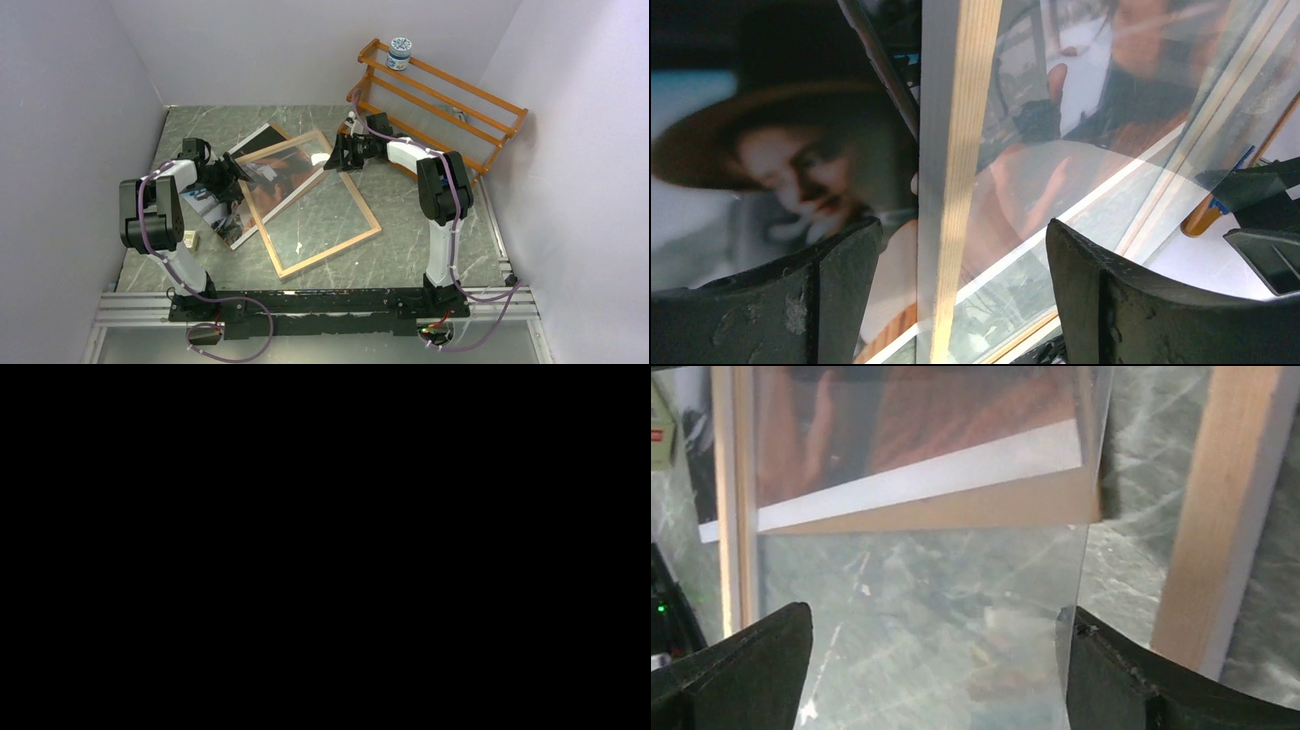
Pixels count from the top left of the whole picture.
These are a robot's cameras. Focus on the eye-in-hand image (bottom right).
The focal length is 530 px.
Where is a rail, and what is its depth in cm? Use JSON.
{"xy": [1238, 443], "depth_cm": 12.8}
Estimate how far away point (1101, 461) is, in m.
0.18
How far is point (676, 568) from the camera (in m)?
0.56
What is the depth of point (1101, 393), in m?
0.17
